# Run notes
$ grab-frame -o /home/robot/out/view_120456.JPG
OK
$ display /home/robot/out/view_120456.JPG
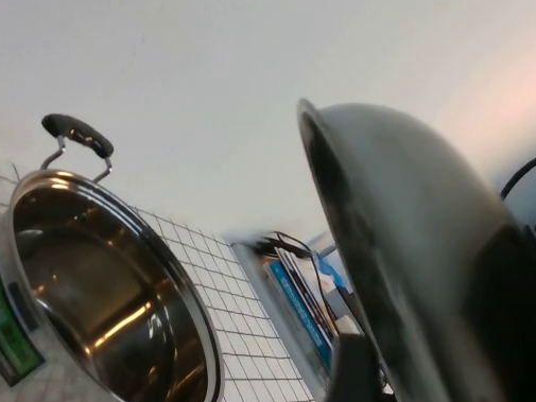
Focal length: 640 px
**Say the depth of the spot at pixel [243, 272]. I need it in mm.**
1182

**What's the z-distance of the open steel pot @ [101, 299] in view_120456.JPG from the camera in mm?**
558

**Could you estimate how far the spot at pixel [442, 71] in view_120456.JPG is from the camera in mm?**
925

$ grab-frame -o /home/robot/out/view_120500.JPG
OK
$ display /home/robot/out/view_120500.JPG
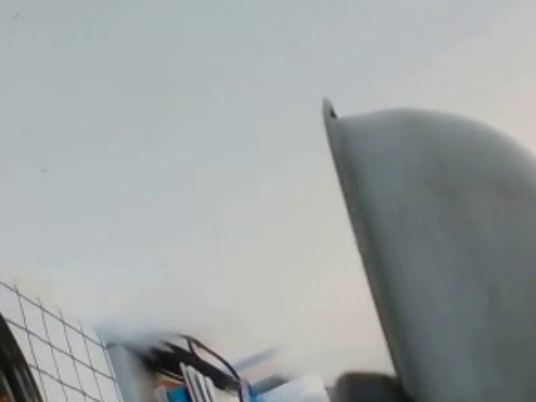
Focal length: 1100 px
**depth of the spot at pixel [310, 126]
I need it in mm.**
895

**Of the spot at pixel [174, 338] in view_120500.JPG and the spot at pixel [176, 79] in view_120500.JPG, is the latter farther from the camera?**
no

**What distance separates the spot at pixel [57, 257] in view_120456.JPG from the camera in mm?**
548

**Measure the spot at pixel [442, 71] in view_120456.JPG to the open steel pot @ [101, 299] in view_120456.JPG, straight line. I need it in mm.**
604

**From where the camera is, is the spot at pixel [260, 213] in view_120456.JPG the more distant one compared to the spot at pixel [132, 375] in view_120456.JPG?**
yes

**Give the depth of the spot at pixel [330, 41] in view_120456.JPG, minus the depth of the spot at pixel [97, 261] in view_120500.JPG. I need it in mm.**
-244

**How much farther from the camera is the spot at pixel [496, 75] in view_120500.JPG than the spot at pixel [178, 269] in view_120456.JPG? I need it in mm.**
340

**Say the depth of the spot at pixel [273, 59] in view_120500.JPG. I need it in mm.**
796

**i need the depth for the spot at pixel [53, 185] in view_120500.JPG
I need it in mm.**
874

